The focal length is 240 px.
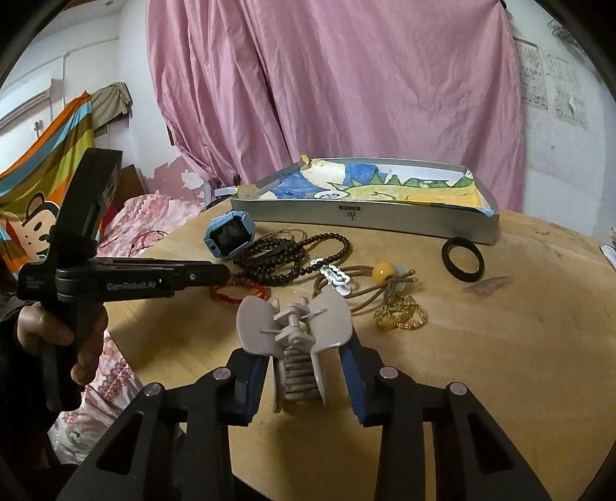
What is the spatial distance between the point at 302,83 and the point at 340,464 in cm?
100.7

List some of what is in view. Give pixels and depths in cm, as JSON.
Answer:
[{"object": "pink curtain", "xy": [347, 96], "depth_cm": 71.2}]

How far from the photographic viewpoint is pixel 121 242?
1260 millimetres

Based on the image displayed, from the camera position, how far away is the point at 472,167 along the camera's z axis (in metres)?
0.609

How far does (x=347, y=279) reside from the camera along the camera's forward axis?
6.94 inches

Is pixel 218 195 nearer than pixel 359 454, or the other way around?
pixel 359 454

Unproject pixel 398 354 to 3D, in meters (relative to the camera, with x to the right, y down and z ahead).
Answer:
(0.057, 0.052, 0.129)

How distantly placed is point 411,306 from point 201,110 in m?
1.318

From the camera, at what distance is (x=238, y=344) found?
0.156 m

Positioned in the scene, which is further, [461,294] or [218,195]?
[218,195]

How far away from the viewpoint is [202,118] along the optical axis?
3.206ft

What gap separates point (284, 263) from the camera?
224mm

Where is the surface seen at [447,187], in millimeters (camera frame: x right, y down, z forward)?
(235, -133, 320)

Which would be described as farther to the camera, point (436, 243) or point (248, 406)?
point (436, 243)

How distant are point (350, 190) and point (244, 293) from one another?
0.840 feet

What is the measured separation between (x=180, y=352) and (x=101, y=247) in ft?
6.106

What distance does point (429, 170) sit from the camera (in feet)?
1.233

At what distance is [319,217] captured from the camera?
273mm
